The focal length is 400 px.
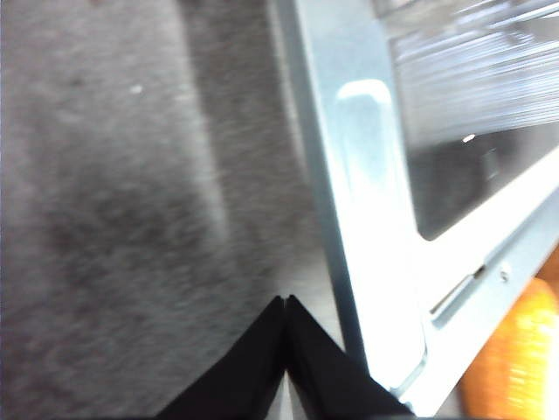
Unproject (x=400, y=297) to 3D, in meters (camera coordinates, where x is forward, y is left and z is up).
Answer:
(0.123, -0.035, -0.027)

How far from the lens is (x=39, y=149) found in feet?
0.300

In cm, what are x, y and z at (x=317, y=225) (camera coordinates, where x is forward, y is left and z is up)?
(15.4, -1.2, -0.6)

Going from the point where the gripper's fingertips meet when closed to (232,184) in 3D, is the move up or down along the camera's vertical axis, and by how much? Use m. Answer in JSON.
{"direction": "up", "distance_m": 0.038}

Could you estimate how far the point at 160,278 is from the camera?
0.365 ft

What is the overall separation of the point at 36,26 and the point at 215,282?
0.080 meters

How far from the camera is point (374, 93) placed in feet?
0.422

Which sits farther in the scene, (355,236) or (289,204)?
(289,204)

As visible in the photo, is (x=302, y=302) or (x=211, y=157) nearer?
(x=211, y=157)

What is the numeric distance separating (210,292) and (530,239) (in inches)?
5.89

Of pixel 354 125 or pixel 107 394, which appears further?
pixel 354 125

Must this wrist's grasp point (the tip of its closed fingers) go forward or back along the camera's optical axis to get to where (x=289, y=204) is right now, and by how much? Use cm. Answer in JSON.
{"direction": "forward", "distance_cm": 2.2}

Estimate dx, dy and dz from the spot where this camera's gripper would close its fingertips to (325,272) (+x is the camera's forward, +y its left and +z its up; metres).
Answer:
(0.034, -0.015, 0.005)

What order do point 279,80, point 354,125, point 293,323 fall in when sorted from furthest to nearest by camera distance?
point 279,80 > point 354,125 > point 293,323

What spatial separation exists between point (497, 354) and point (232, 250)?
15.1cm

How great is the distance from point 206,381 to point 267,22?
11.8cm

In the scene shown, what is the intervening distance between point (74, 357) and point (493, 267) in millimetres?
150

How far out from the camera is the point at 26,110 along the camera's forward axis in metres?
0.090

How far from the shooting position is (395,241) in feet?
0.413

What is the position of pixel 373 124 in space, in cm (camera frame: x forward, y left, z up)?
(12.7, -2.8, 2.7)

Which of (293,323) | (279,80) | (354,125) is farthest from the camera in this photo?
(279,80)

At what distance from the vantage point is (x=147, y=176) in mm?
109

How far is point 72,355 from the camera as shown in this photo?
9.5 cm

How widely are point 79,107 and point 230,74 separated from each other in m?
0.049

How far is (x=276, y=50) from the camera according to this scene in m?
0.143

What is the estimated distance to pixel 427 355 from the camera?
0.415ft

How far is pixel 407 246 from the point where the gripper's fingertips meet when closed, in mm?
43
